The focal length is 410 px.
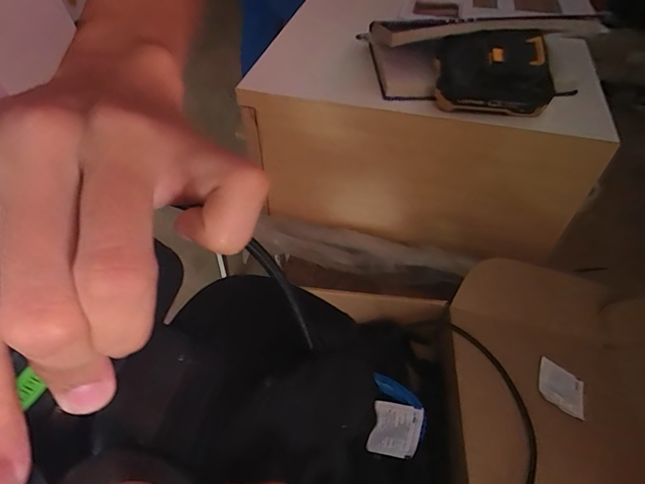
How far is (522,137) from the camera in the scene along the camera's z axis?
41.0 cm

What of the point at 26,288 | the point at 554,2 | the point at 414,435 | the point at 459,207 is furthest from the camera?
the point at 554,2

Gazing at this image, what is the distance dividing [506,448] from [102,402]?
36.0 centimetres

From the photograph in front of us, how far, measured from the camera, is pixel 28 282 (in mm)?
98

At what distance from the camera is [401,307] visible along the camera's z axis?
455 millimetres

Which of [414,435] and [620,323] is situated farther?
[620,323]

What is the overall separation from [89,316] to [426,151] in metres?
0.408

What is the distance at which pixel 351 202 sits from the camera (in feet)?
1.803

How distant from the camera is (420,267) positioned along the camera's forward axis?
1.670ft

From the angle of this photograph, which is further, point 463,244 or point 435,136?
point 463,244

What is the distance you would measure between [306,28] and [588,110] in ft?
2.297

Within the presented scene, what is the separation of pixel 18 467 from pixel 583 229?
2.362 feet

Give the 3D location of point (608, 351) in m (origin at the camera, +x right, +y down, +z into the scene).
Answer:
(0.330, 0.127, 0.471)

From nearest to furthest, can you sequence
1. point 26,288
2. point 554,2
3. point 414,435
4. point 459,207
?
1. point 26,288
2. point 414,435
3. point 459,207
4. point 554,2

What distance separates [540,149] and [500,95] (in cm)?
6.9

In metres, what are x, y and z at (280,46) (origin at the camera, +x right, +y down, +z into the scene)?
(-0.107, -0.499, 1.045)

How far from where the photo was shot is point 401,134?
444mm

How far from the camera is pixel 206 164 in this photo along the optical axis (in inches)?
4.83

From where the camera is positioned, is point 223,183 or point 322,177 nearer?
point 223,183

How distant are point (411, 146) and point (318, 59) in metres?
0.646

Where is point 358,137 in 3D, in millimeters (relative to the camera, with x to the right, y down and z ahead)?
(42, -122, 477)

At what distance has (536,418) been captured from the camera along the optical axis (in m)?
0.399

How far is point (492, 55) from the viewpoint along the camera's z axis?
41.5 cm
